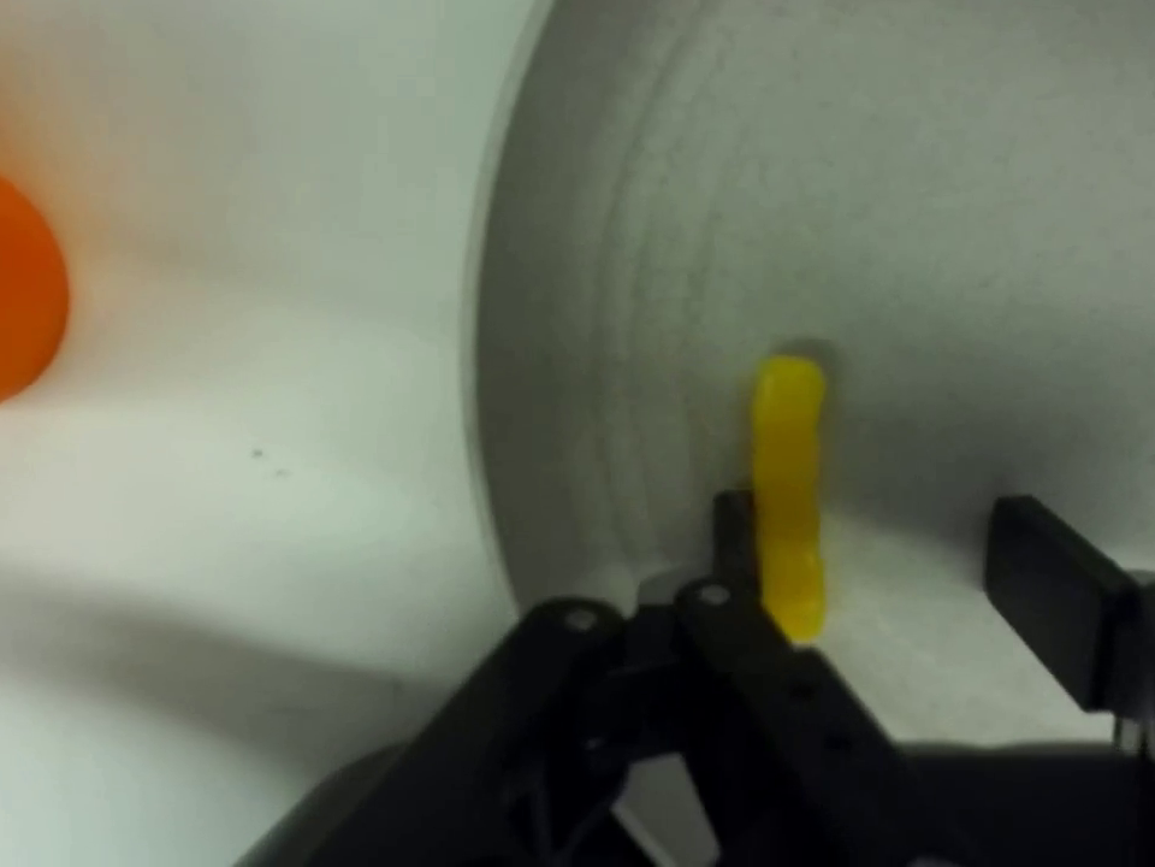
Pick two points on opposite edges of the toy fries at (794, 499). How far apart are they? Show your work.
Real size ≈ 1.2 cm
Edge pixels: (753, 499), (818, 499)
Apparent size = 818 − 753 = 65 px
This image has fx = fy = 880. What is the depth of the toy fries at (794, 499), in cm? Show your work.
Depth = focal length × real size ÷ apparent size = 880 × 1.2 ÷ 65 = 16.2 cm
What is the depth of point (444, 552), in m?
0.173
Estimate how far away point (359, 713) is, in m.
0.178
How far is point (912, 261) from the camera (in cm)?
16.0
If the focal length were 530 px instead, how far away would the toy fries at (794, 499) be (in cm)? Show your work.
Depth = focal length × real size ÷ apparent size = 530 × 1.2 ÷ 65 = 9.8 cm
